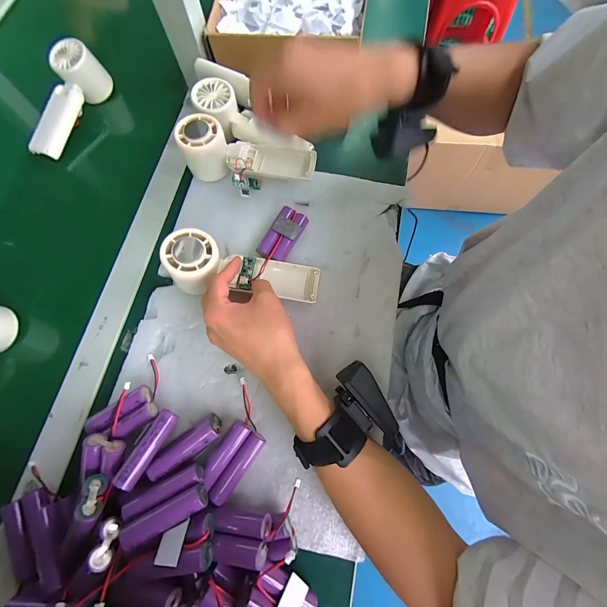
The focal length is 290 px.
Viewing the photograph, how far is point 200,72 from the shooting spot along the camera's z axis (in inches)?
15.21

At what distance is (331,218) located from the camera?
0.36 m

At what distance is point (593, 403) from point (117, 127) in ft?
2.19

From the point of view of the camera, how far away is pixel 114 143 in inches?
20.04

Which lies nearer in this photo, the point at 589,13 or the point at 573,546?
the point at 573,546

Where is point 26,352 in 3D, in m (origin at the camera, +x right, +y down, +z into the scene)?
(-0.352, 0.063, 0.370)

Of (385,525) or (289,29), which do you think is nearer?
(385,525)

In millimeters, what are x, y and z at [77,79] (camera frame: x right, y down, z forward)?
(-321, -318, 413)

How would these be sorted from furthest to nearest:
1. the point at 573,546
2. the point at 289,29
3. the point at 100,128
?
1. the point at 100,128
2. the point at 289,29
3. the point at 573,546

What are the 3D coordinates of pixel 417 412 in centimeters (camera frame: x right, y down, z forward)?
(16.6, 16.0, 42.6)

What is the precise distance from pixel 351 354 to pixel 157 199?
1.041 feet

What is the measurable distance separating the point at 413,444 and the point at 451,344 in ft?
0.71

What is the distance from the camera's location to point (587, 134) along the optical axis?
8.74 inches

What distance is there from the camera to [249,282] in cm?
31.3

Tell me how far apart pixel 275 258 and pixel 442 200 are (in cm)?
102.6

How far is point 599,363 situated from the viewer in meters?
0.17

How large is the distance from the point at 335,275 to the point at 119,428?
0.27 meters

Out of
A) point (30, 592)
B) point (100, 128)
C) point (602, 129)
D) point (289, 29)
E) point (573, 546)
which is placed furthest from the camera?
point (100, 128)

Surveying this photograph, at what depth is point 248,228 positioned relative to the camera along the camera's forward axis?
0.37m

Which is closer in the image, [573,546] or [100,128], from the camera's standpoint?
[573,546]

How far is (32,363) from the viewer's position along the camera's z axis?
1.258 ft

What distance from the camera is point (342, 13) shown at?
15.34 inches

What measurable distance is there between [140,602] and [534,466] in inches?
12.65
